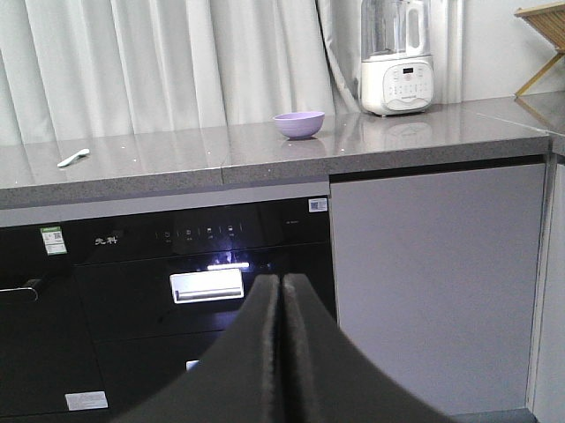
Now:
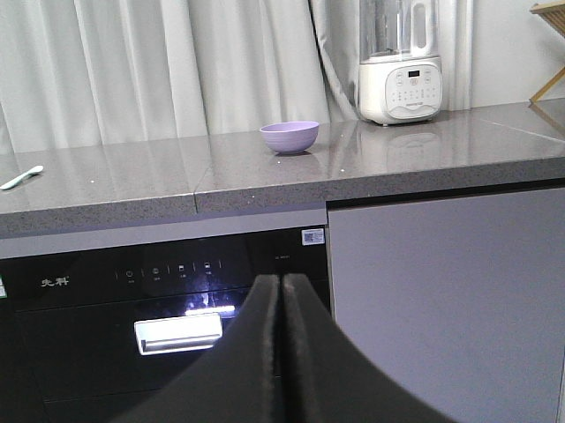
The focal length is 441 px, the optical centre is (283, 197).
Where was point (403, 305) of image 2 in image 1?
[393, 263]
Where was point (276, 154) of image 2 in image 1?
[288, 139]
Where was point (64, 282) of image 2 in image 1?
[113, 241]
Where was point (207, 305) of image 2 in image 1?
[230, 261]
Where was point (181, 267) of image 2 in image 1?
[209, 229]
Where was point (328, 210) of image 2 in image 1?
[331, 182]
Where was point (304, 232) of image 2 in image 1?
[310, 201]
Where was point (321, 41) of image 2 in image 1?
[328, 42]
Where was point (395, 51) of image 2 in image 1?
[392, 51]
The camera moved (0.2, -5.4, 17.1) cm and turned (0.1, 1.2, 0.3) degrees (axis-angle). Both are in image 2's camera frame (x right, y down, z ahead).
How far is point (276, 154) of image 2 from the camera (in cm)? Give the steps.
Same point in image 1: (288, 139)
Lens distortion: small
Corrected for the turn = (288, 139) rotated by (-0.1, -1.2, -0.3) degrees = (278, 140)
Disparity in y = 140 - 154 = -14 px
Pixels from centre = 140 - 197 = -57 px
Depth = (focal length · move down - pixels from centre · move ahead) / disparity = (441 · (-5.4) - (-57) · 17.1) / (-14) = (-2381.4 - (-974.7)) / (-14) = -1406.7 / (-14) = 100.5 cm
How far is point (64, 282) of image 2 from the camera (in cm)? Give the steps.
Same point in image 1: (113, 241)
Lens distortion: small
Corrected for the turn = (113, 241) rotated by (-0.1, -1.2, -0.3) degrees = (103, 243)
Disparity in x = 103 - 64 = 39 px
Pixels from centre = 103 - 283 = -180 px
Depth = (focal length · move right - pixels from centre · move ahead) / disparity = (441 · 0.2 - (-180) · 17.1) / 39 = (88.2 - (-3078)) / 39 = 3166.2 / 39 = 81.2 cm
